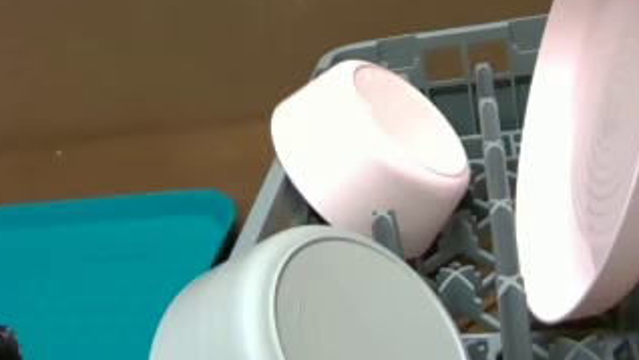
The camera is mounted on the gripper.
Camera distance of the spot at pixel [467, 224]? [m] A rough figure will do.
Roughly 0.39 m.
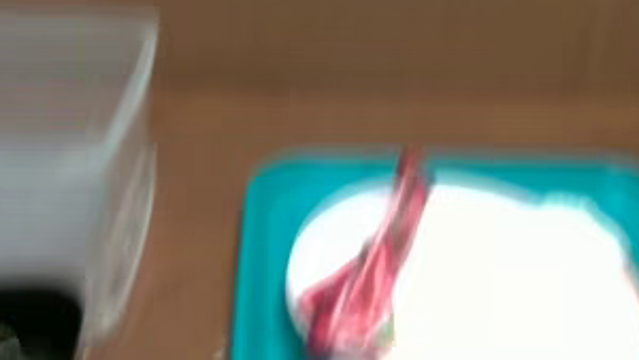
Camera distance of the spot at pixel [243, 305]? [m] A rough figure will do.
Roughly 0.36 m.
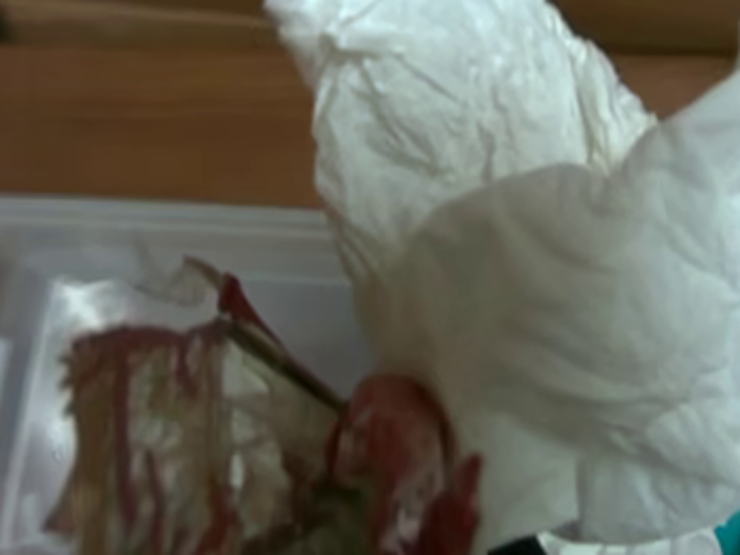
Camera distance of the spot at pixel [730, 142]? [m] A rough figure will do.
Roughly 0.08 m.
